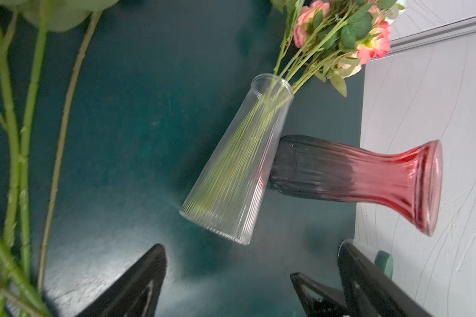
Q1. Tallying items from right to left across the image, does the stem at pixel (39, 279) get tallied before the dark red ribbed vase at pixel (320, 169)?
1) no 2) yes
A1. 1) no

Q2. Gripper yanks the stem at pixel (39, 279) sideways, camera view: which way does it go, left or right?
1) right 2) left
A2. 1) right

